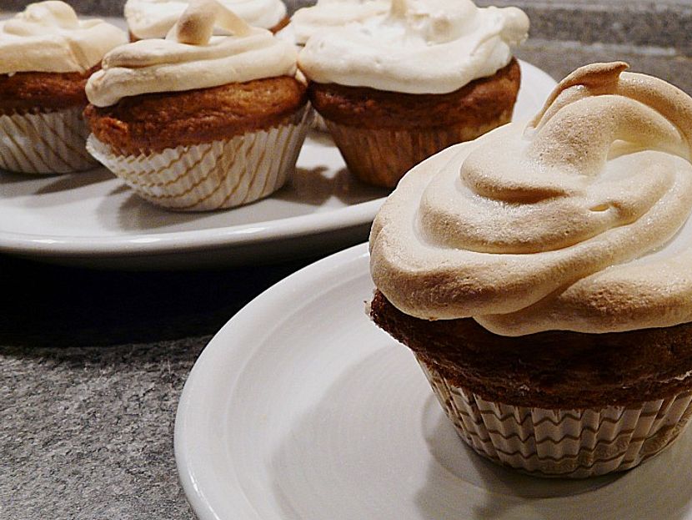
Prompt: Could you estimate how far the cupcake seen at 576,276 is from the camera? A rough figure will do.
Response: roughly 0.22 m

